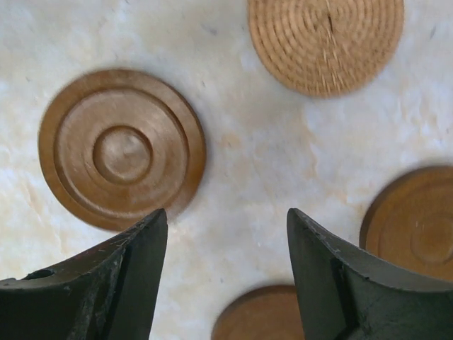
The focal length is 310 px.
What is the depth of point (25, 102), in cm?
20.3
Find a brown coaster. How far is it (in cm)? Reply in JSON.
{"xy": [123, 146], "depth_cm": 20.4}
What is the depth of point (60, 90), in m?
0.191
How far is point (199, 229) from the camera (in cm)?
22.3
